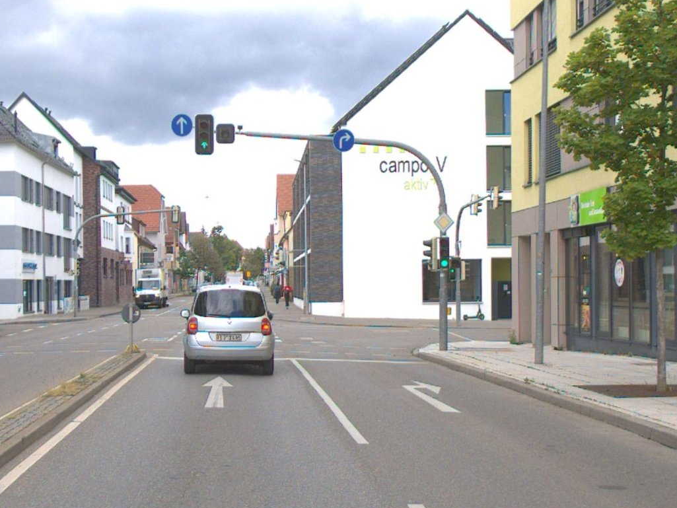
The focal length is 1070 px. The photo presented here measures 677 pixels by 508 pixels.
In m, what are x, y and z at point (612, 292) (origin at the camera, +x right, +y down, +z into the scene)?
(6.56, 0.90, 26.07)

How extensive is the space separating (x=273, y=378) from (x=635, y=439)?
8033 mm

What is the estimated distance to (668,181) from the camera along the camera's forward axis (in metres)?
15.1

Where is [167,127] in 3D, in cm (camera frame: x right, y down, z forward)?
(-469, -332, 2909)

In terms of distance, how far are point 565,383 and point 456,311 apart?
4248cm

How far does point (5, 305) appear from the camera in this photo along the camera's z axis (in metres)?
56.2

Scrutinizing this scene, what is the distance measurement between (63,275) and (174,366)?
51297mm

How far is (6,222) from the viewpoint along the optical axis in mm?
56338

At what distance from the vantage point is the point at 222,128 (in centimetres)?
2890

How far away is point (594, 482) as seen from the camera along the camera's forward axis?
8.86 meters

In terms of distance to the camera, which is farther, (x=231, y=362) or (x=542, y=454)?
(x=231, y=362)

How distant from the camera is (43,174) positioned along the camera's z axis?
63.6 m

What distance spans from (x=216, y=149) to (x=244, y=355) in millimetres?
11467

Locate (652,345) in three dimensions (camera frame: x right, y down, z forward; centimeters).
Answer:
(679, 189, 2361)

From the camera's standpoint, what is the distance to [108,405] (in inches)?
531

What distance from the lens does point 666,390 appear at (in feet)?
49.4

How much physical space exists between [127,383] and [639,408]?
7.70 m

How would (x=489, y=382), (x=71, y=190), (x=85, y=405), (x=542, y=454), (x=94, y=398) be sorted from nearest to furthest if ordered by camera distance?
(x=542, y=454) < (x=85, y=405) < (x=94, y=398) < (x=489, y=382) < (x=71, y=190)

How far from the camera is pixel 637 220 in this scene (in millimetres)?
15818

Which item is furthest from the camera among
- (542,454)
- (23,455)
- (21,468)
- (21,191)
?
(21,191)

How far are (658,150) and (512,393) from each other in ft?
13.2

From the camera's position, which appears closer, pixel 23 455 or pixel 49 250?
pixel 23 455

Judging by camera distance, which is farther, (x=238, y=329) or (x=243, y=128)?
(x=243, y=128)
